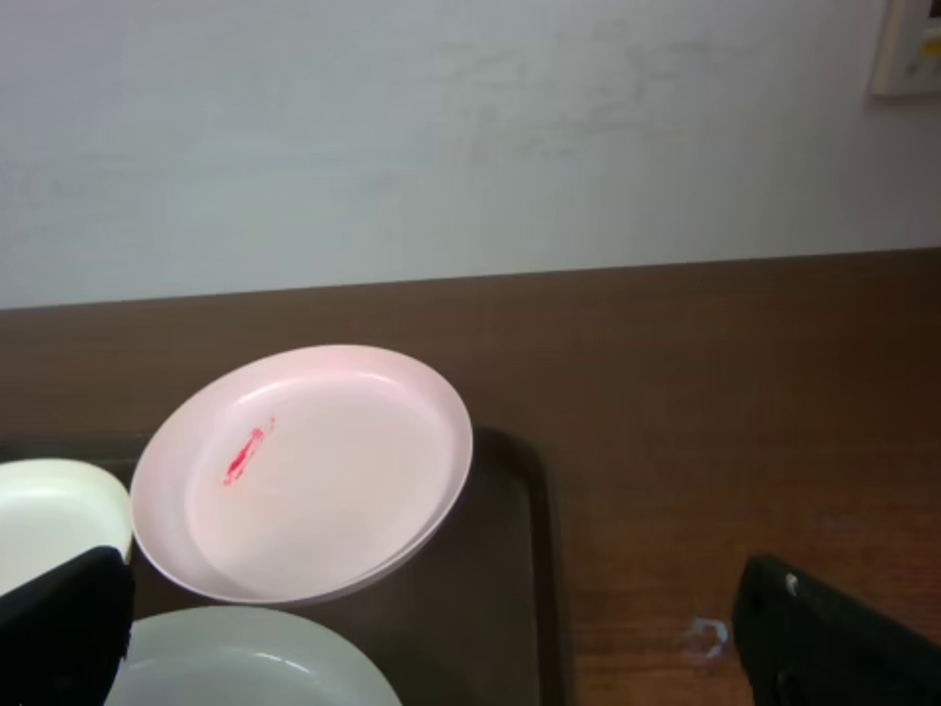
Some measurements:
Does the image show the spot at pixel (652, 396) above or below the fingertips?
The spot at pixel (652, 396) appears above the fingertips in the image.
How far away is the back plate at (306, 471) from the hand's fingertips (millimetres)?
About 289 millimetres straight-line.
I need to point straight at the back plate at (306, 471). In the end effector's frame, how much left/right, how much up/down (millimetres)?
It's 73 millimetres left and 148 millimetres down.
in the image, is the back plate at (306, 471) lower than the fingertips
No.
